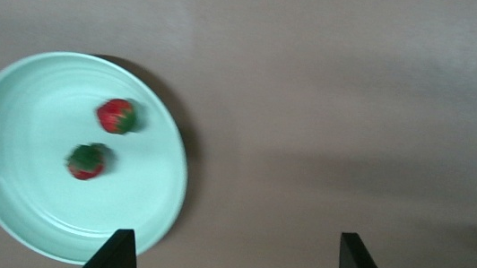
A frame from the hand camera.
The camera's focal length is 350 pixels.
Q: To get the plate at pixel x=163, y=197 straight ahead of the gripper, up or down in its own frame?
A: down
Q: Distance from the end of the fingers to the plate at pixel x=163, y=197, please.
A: approx. 0.178 meters
